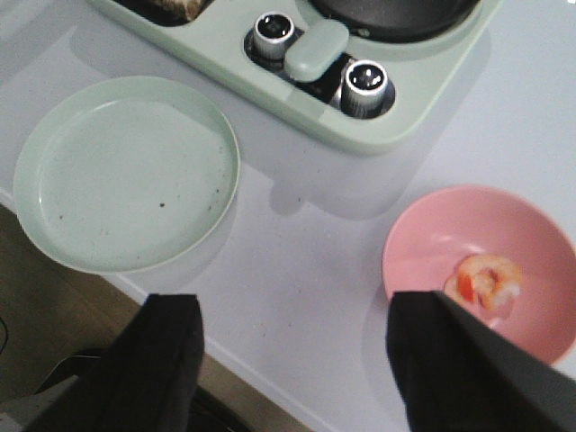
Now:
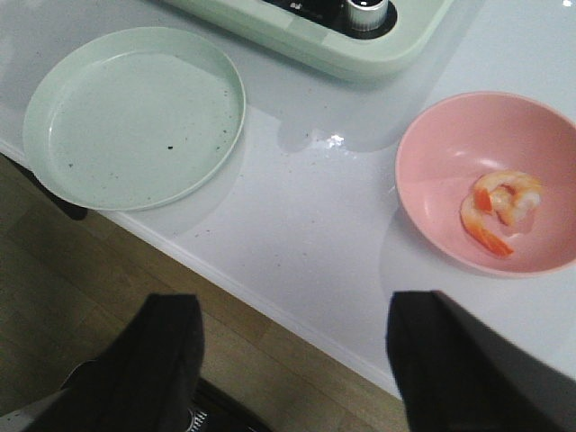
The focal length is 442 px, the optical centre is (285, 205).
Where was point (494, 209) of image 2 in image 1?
[476, 292]
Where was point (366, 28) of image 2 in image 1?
[364, 108]
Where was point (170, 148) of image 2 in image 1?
[162, 205]
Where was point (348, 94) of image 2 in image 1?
[342, 158]
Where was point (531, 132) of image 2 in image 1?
[516, 224]
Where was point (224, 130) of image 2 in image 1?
[217, 190]
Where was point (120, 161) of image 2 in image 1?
[111, 216]
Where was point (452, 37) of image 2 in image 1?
[448, 103]
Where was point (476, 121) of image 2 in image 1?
[464, 208]
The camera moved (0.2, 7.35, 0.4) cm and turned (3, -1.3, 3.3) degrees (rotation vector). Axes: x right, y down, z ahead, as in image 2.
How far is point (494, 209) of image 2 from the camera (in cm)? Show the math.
Match in image 1: (476, 292)
Lens distortion: small
Without the rotation = (476, 292) rotated by (-3, 1.3, -3.3) degrees = (496, 306)
Disparity in y = 306 - 209 = 97 px
Pixels from centre = 306 - 205 = 101 px
Depth = (focal length * move down - pixels from centre * move ahead) / disparity = (442 * 7.35 - 101 * 0.4) / 97 = (3248.7 - 40.4) / 97 = 3208.3 / 97 = 33.1 cm
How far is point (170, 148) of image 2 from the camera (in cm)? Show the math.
Match in image 1: (162, 205)
Lens distortion: small
Without the rotation = (162, 205) rotated by (-3, 1.3, -3.3) degrees = (173, 235)
Disparity in y = 235 - 148 = 87 px
Pixels from centre = 235 - 205 = 30 px
Depth = (focal length * move down - pixels from centre * move ahead) / disparity = (442 * 7.35 - 30 * 0.4) / 87 = (3248.7 - 12) / 87 = 3236.7 / 87 = 37.2 cm
